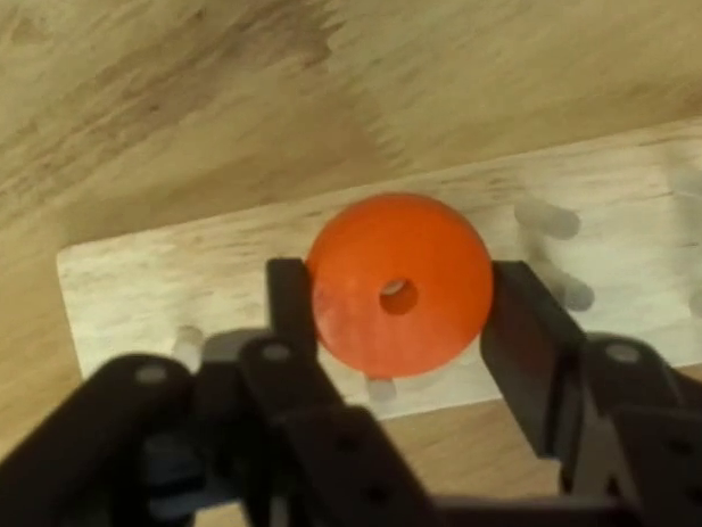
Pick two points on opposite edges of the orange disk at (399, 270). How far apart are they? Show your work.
Physical size: about 3.6 cm
Edge pixels: (388, 193), (416, 375)
Apparent size = sqrt((416 - 388)^2 + (375 - 193)^2) = 184 px
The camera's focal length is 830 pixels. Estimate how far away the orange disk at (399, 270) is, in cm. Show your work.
Depth = focal length * physical size / apparent size = 830 * 3.6 / 184 = 16.2 cm
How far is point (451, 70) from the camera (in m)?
0.194
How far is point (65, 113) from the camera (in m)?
0.202
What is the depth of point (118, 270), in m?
0.199
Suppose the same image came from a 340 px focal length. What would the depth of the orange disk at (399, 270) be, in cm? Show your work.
Depth = focal length * physical size / apparent size = 340 * 3.6 / 184 = 6.7 cm
